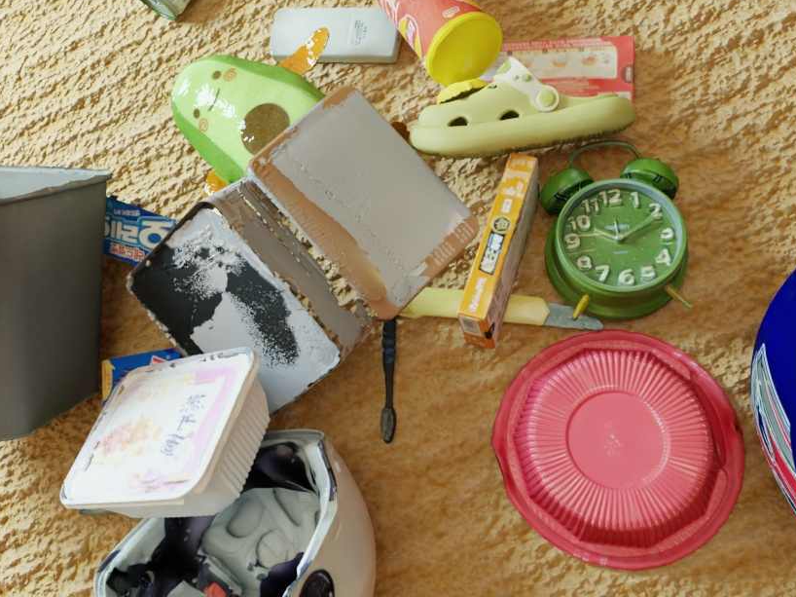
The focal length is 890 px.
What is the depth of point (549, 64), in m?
0.81
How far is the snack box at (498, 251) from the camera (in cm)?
75.7
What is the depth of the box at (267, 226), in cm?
75.5
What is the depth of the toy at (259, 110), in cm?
85.9
